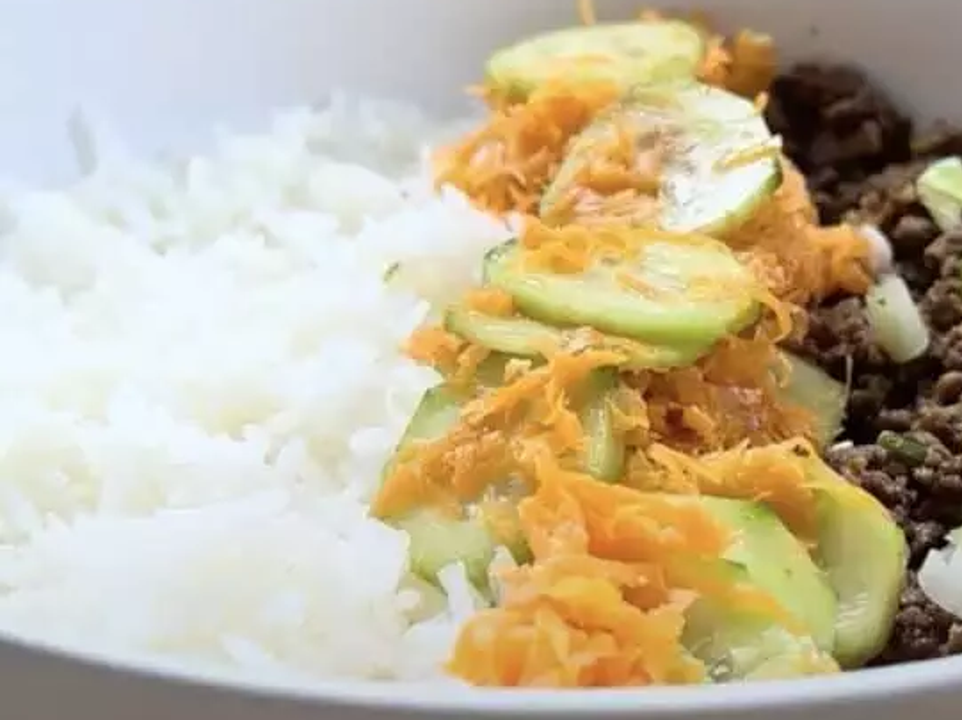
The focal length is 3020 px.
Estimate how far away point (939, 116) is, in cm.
54.5
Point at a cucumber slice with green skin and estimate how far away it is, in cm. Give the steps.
Location: (637, 294)
Opposite edges: (488, 280), (758, 301)
Apparent span = sqrt((758 - 488)^2 + (301 - 280)^2) = 271 px
Actual span: about 4.1 cm
Depth = focal length * actual span / apparent span = 3020 * 4.1 / 271 = 45.7 cm
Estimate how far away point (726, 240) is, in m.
0.48
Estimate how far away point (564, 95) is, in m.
0.51
